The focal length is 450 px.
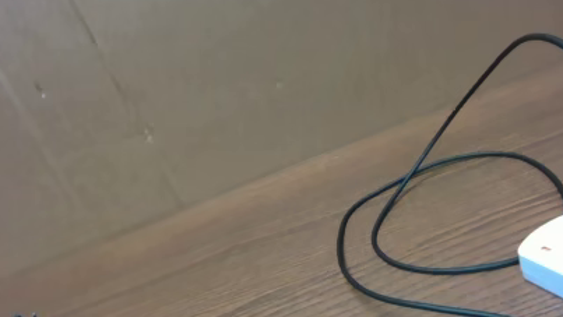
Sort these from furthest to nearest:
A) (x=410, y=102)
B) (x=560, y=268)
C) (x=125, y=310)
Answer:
(x=410, y=102) > (x=125, y=310) > (x=560, y=268)

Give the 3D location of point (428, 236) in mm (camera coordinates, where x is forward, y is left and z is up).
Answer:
(396, -128, -69)

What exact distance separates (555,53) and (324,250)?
42.0 cm

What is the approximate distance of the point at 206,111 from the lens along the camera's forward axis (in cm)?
61.5

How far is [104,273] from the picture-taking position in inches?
22.70

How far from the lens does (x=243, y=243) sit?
507 millimetres

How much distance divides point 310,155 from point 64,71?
13.61 inches

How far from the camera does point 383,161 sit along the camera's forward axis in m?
0.549

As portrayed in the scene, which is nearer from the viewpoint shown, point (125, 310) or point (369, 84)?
point (125, 310)

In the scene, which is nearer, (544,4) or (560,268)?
(560,268)

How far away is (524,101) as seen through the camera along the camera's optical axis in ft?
1.800

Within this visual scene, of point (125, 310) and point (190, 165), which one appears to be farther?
point (190, 165)

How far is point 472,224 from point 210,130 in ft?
1.196

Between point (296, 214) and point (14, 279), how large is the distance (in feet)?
1.552

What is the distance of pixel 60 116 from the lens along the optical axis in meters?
0.609

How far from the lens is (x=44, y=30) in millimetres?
571

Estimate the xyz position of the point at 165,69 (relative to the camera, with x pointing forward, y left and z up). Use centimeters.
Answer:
(59.4, 15.1, 11.6)

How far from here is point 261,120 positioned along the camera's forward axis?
24.51 inches

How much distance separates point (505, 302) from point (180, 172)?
456mm

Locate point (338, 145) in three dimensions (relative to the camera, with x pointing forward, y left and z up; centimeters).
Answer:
(63.8, -8.0, 1.7)

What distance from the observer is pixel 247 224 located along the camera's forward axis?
0.545 metres

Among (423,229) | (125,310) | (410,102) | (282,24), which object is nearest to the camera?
(423,229)

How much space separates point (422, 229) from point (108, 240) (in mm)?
468
